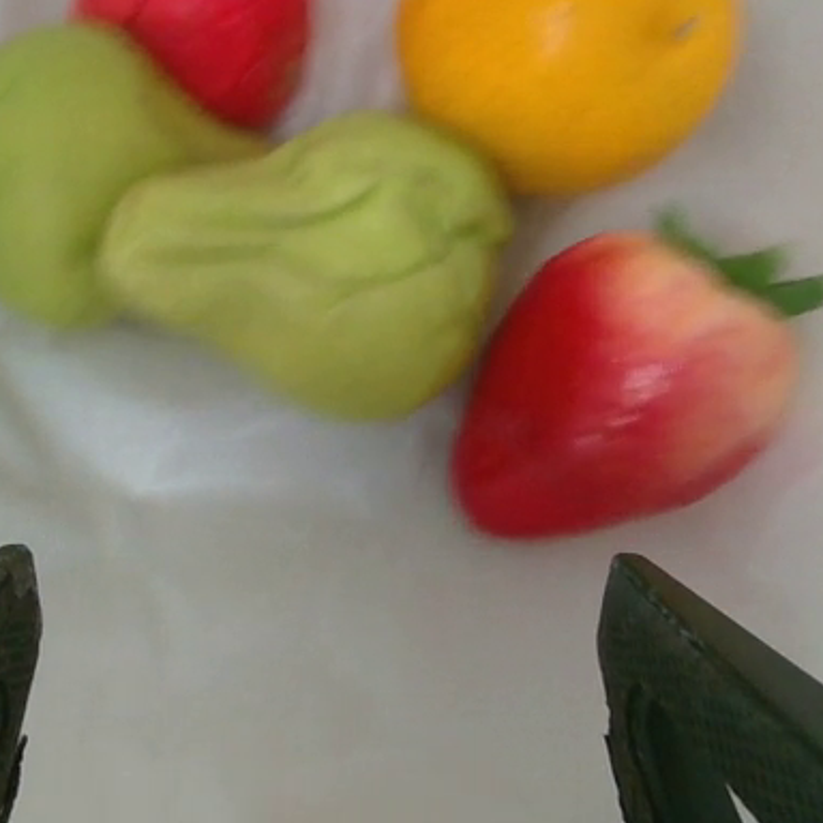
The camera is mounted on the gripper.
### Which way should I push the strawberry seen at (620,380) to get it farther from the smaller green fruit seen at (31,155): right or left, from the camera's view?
Right

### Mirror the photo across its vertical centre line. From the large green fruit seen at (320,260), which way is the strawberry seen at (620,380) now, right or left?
Left

